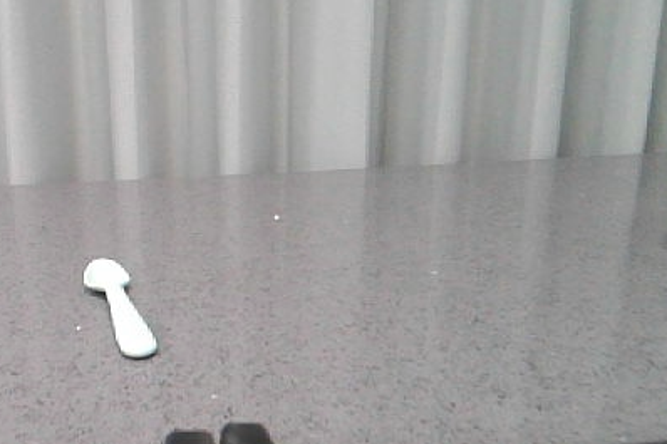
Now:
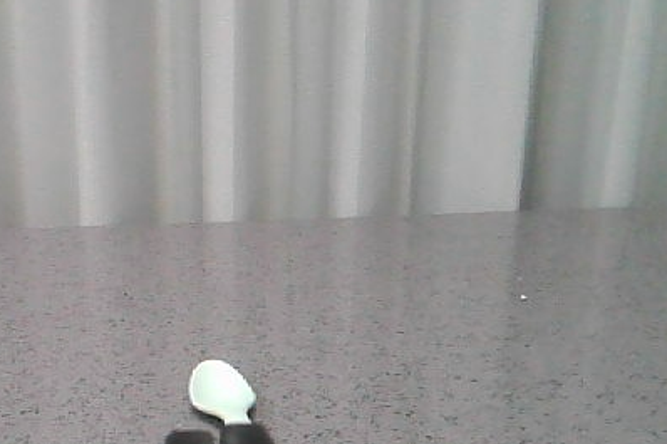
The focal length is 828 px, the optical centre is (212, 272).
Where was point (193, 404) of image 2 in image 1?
[85, 284]
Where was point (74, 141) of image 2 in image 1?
[3, 114]
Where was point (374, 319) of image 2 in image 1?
[232, 238]
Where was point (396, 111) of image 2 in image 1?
[270, 88]
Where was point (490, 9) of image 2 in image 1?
[340, 4]
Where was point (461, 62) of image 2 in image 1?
[320, 48]
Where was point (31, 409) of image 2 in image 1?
out of view
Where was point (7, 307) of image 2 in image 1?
out of view
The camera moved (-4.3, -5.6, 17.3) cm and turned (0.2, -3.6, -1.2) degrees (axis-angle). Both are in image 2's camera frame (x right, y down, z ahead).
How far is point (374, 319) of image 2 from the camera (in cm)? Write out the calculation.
In image 1: (232, 238)
Lens distortion: small
Corrected for the turn = (232, 238) rotated by (-0.2, 3.6, 1.2) degrees = (285, 242)
Parallax in x = 285 - 374 = -89 px
Pixels from centre = 285 - 212 = 73 px
Depth = (focal length * move right - pixels from centre * move ahead) / parallax = (828 * (-4.3) - 73 * 17.3) / (-89) = (-3560.4 - 1262.9) / (-89) = -4823.3 / (-89) = 54.2 cm
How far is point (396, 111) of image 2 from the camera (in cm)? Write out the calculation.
In image 1: (270, 88)
Lens distortion: small
Corrected for the turn = (270, 88) rotated by (-0.2, 3.6, 1.2) degrees = (326, 92)
Parallax in x = 326 - 396 = -70 px
Pixels from centre = 326 - 212 = 114 px
Depth = (focal length * move right - pixels from centre * move ahead) / parallax = (828 * (-4.3) - 114 * 17.3) / (-70) = (-3560.4 - 1972.2) / (-70) = -5532.6 / (-70) = 79.0 cm
